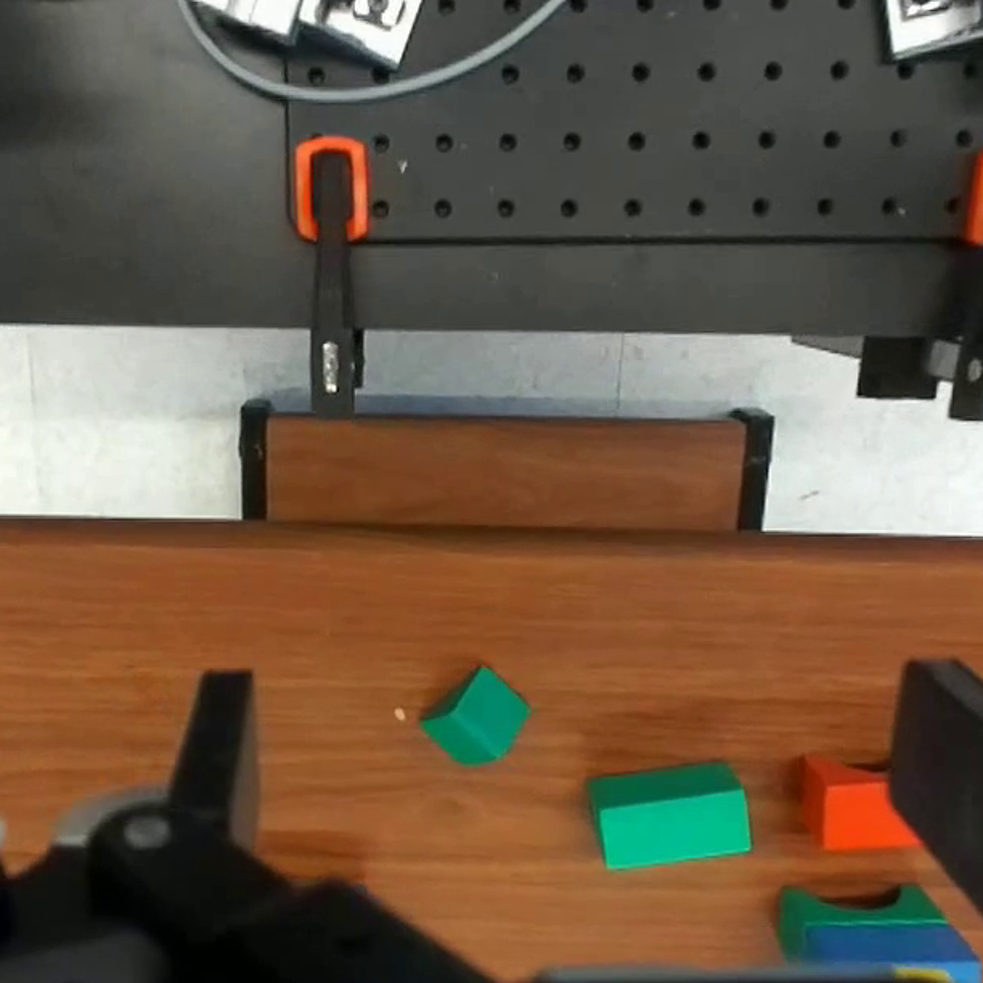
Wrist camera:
Find the solid green rectangular block. Give the pixel, then the depth in inches. Not visible? Then just say 'can't see it'.

(670, 819), 19.5 in

how wide the small green triangular block at (477, 715) is? Not visible? Then just say 'can't see it'.

1.5 in

Locate an orange-red arch-shaped block and estimate the distance from the camera (inches). Not visible? Then just say 'can't see it'.

(855, 811), 19.2 in

distance camera the brown wood-grained table at (317, 596)
Not visible? Then just say 'can't see it'.

19.4 in

